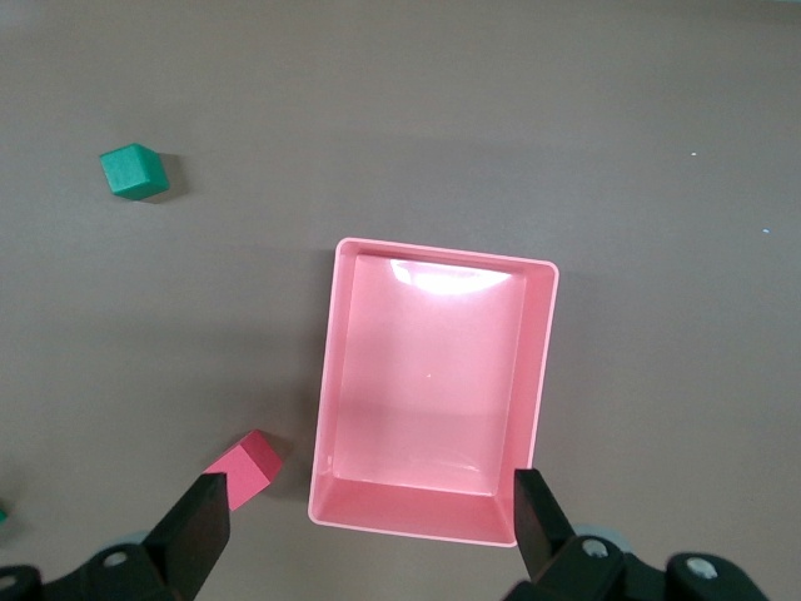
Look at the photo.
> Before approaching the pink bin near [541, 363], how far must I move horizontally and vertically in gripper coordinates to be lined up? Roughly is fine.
0.16 m right, 0.05 m down
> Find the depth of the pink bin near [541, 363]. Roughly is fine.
0.53 m
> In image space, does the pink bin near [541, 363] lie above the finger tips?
yes
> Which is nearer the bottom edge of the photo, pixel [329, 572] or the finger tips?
pixel [329, 572]
